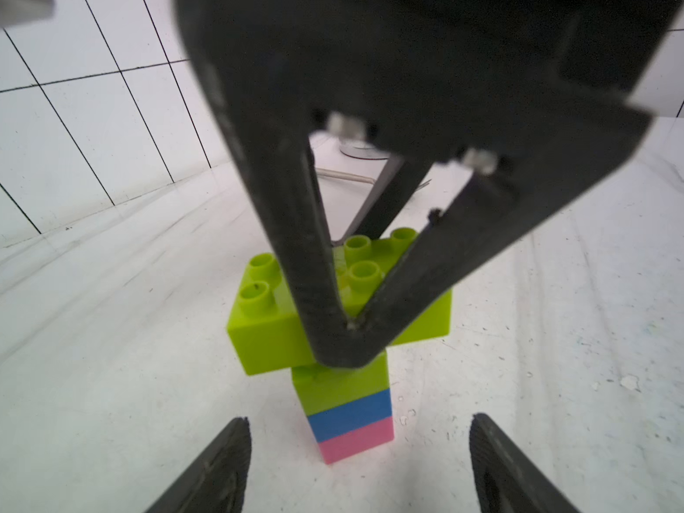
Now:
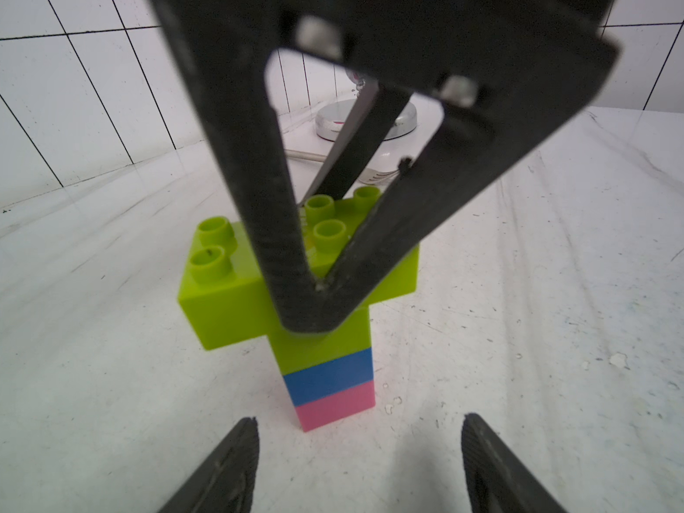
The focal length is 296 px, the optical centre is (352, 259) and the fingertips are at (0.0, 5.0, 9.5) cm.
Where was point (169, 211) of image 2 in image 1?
[206, 228]
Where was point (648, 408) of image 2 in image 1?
[657, 431]
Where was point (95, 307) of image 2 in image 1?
[145, 317]
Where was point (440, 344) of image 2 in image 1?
[453, 360]
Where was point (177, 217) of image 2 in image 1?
[214, 233]
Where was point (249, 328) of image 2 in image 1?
[286, 358]
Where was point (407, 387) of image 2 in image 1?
[421, 401]
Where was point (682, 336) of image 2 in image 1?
out of view
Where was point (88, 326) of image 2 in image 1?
[140, 334]
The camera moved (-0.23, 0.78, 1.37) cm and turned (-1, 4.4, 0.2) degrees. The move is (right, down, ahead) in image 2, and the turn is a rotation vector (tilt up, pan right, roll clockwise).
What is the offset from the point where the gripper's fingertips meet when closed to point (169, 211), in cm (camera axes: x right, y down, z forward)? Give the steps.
Match in image 1: (206, 228)
Lens distortion: small
Without the rotation = (206, 228) rotated by (1, -4.4, -0.2) degrees = (176, 222)
Parallax in y = 222 - 211 = 11 px
Pixels from centre = 222 - 259 = -37 px
Depth = (focal length * move down - pixels from centre * move ahead) / parallax = (296 * 0.78 - (-37) * 1.37) / 11 = (230.88 - (-50.69)) / 11 = 281.57 / 11 = 25.6 cm
Right of the camera ~ -16.0 cm
Down from the camera ~ -3.9 cm
Offset = (right, down, depth) - fingertips = (-16.0, -3.9, 25.6) - (0.0, 5.0, 9.5) = (-16.0, -8.9, 16.1) cm
Between the fingers? no
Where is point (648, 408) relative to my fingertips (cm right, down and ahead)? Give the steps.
Match in image 1: (657, 431)
Lens distortion: small
Without the rotation = (657, 431) rotated by (1, -4.4, -0.2) degrees = (612, 411)
Parallax in x = 612 - 648 = -36 px
Pixels from centre = 612 - 352 = 260 px
Depth = (focal length * move right - pixels from centre * move ahead) / parallax = (296 * (-0.23) - 260 * 1.37) / (-36) = (-68.08 - 356.2) / (-36) = -424.28 / (-36) = 11.8 cm
Right of the camera ~ 11.8 cm
Down from the camera ~ 5.6 cm
Offset = (right, down, depth) - fingertips = (11.8, 5.6, 11.8) - (0.0, 5.0, 9.5) = (11.8, 0.6, 2.3) cm
Between the fingers? no
